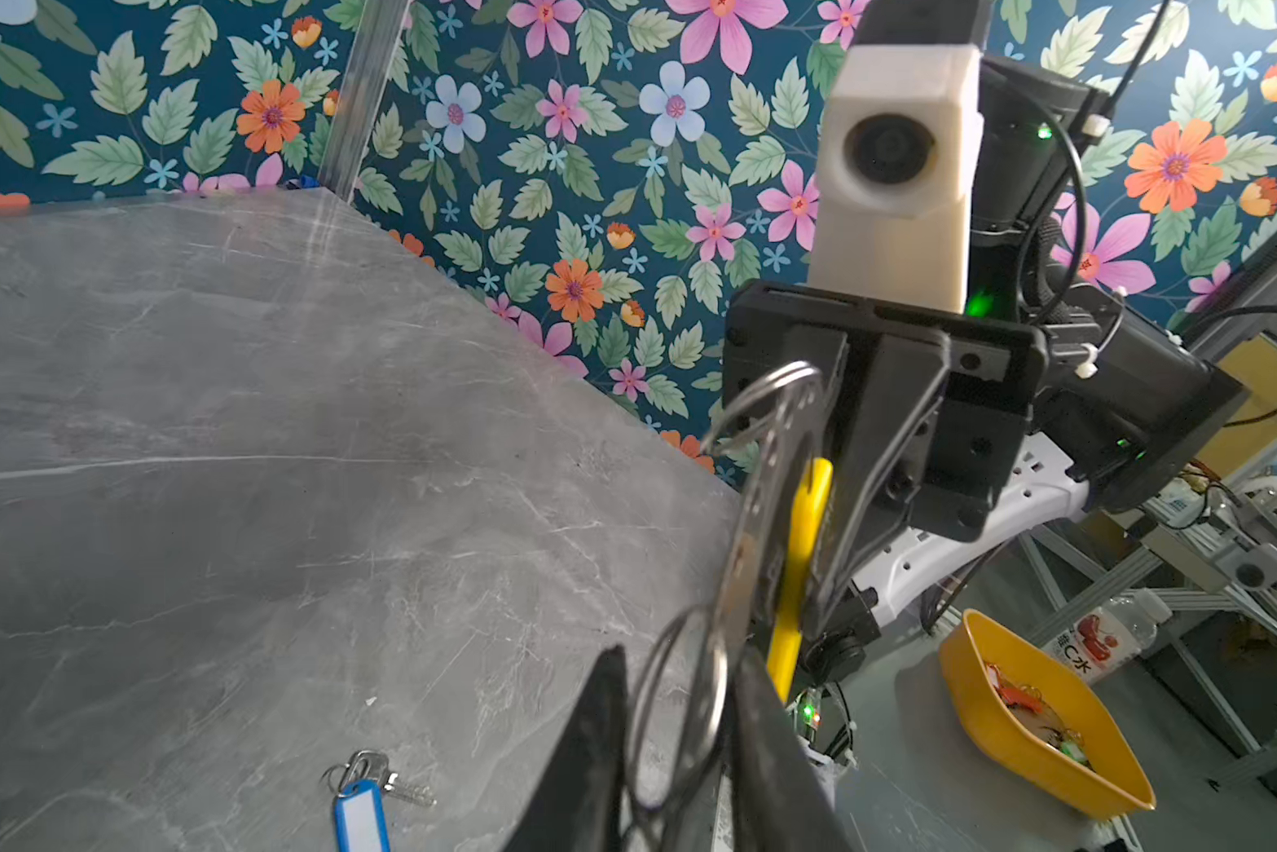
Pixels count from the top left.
The bottle — how long is it?
[A] 0.245 m [B] 0.150 m
B
